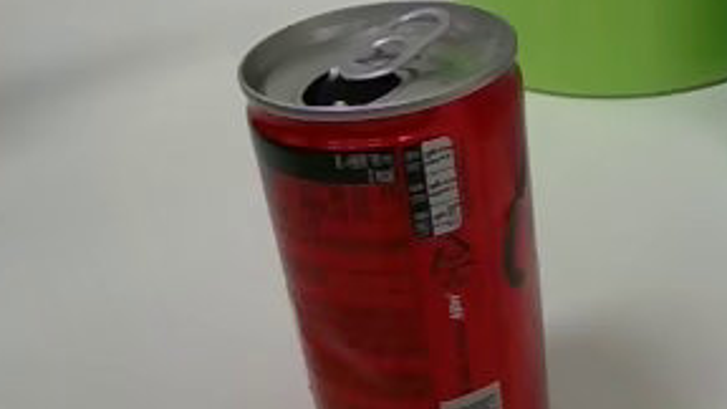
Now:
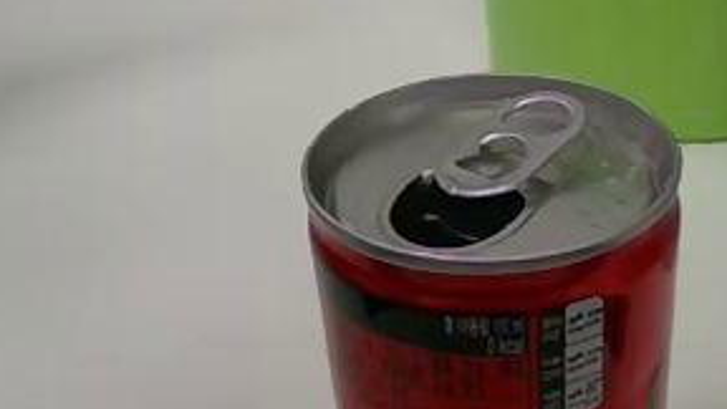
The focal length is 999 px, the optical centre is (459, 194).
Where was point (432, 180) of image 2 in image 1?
[338, 74]
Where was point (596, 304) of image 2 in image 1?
[446, 142]
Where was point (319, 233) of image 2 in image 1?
[251, 111]
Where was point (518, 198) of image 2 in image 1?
[395, 78]
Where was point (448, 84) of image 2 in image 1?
[357, 11]
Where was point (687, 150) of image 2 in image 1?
[627, 104]
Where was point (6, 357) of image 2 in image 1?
[37, 293]
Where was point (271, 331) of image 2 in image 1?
[258, 262]
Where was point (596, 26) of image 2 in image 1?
out of view
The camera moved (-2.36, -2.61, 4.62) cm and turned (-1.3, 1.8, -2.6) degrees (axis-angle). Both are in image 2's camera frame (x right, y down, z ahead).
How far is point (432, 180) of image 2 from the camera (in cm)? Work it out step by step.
Match in image 1: (338, 74)
Lens distortion: small
With the camera's turn undone = (338, 74) rotated by (1.3, -1.8, 2.6) degrees = (312, 44)
Disparity in y = 44 - 180 = -136 px
Pixels from centre = 44 - 194 = -150 px
Depth = (focal length * move down - pixels from centre * move ahead) / disparity = (999 * (-2.61) - (-150) * 4.62) / (-136) = (-2607.39 - (-693)) / (-136) = -1914.39 / (-136) = 14.1 cm
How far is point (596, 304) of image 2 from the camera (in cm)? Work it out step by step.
Match in image 1: (446, 142)
Lens distortion: small
With the camera's turn undone = (446, 142) rotated by (1.3, -1.8, 2.6) degrees = (417, 118)
Disparity in y = 118 - 304 = -186 px
Pixels from centre = 118 - 194 = -76 px
Depth = (focal length * move down - pixels from centre * move ahead) / disparity = (999 * (-2.61) - (-76) * 4.62) / (-186) = (-2607.39 - (-351.12)) / (-186) = -2256.27 / (-186) = 12.1 cm
